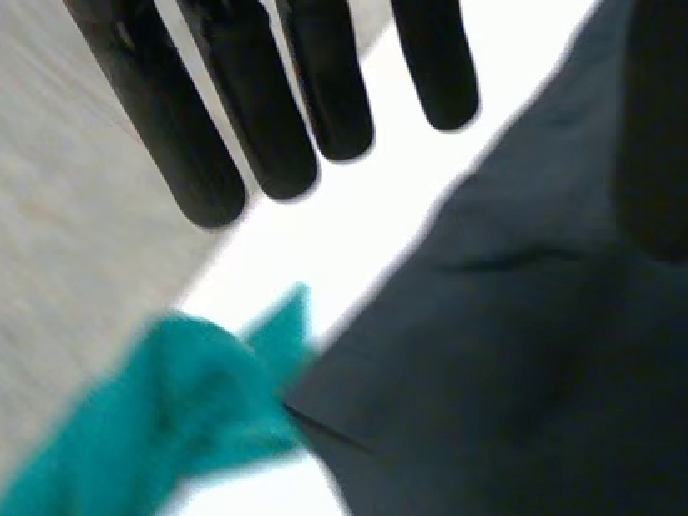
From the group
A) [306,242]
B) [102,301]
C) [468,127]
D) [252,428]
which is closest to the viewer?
[252,428]

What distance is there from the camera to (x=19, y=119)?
56.3 centimetres

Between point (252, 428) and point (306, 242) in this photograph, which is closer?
point (252, 428)

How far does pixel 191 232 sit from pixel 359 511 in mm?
426

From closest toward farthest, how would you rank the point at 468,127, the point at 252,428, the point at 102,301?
the point at 252,428 < the point at 468,127 < the point at 102,301

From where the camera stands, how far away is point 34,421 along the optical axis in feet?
1.926

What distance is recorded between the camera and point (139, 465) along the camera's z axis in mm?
352

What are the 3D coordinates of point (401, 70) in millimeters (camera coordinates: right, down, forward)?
(51, -164, 568)

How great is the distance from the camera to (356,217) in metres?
0.434

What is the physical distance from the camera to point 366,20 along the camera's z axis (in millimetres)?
699

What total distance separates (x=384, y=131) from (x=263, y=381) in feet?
0.788

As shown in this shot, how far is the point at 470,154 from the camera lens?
369 mm

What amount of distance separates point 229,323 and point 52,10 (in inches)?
12.30

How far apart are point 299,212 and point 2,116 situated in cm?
25.9

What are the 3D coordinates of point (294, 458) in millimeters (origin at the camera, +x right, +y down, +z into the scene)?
(-22, 93, 311)

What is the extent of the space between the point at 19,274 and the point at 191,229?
0.147 metres

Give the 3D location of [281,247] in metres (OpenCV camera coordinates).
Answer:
(-0.047, -0.008, 0.509)

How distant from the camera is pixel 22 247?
57.2cm

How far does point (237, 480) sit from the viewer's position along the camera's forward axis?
1.097ft

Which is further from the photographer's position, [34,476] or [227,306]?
[227,306]

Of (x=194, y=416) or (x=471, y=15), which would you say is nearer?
(x=194, y=416)

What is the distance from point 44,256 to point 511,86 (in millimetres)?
417

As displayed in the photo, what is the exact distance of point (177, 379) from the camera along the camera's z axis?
1.170 ft
